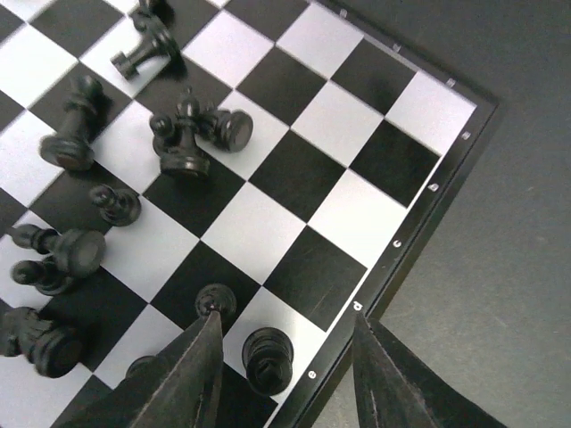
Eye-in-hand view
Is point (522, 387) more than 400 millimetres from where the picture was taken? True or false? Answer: False
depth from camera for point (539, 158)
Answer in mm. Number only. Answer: 179
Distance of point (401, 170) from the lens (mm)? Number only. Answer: 156
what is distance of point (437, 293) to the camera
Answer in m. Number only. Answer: 0.160
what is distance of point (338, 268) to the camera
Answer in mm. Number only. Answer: 144
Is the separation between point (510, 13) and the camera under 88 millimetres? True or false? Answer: False
